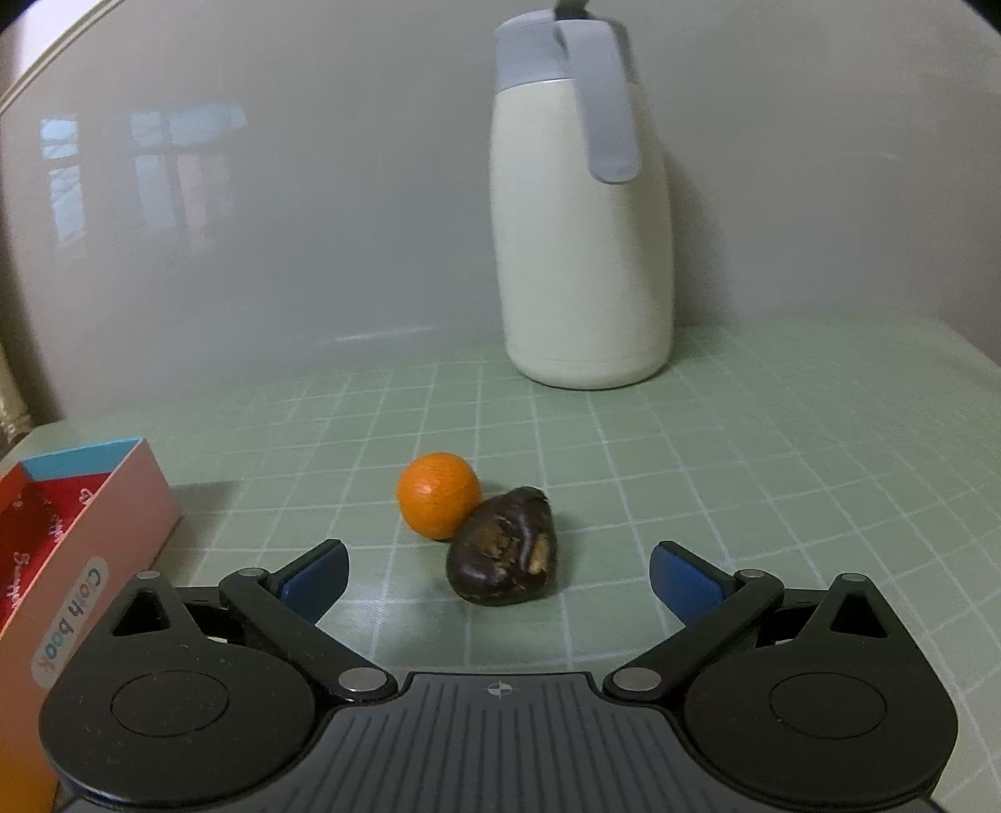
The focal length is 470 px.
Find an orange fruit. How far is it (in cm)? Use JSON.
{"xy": [439, 492], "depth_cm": 19.4}
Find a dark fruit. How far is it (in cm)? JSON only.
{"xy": [502, 554], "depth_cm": 16.7}
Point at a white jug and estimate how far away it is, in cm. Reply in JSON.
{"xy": [579, 184], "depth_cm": 24.6}
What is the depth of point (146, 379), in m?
0.458
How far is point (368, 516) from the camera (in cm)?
23.3
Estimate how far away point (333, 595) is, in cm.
12.0
